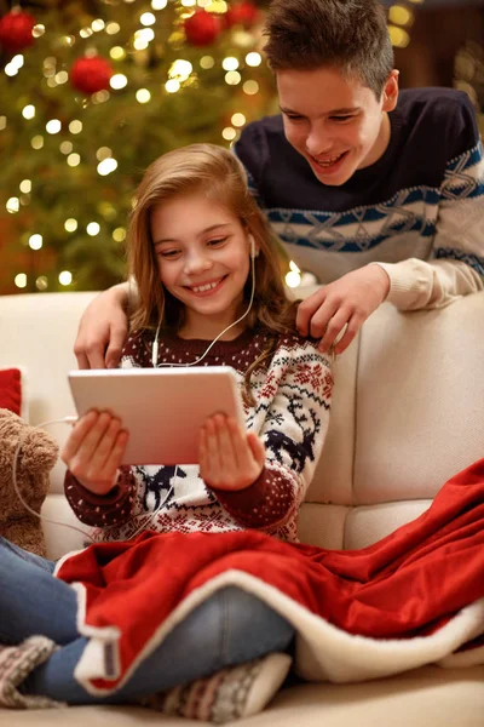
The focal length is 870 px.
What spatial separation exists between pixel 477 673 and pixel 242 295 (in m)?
0.79

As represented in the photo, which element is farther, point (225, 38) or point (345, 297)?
point (225, 38)

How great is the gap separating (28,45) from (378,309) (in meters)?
1.70

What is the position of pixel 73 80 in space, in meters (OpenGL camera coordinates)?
(-0.51, 0.85, -2.62)

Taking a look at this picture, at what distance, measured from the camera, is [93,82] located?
8.46 feet

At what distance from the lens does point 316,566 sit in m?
1.21

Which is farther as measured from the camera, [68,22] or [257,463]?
[68,22]

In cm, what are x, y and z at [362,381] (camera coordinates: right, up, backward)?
(22, -3, -162)

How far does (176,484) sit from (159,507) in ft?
0.16

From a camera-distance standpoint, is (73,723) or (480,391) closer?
(73,723)

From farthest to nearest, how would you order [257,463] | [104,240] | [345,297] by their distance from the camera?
[104,240], [345,297], [257,463]

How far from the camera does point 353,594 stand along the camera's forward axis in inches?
46.1

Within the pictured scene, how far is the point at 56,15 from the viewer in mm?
2941

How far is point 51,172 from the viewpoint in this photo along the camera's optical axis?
2.82 m

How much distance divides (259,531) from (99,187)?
1.74 meters

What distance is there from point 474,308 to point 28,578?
0.93 metres

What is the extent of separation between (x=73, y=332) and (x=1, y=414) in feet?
0.95

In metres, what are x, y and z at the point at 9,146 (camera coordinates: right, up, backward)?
(-0.77, 0.72, -2.88)

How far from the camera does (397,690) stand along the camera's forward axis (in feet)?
3.48

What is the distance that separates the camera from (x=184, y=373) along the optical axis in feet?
3.60

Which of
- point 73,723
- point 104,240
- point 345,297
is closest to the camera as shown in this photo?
point 73,723

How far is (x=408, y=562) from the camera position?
122cm

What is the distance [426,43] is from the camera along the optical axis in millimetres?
4160
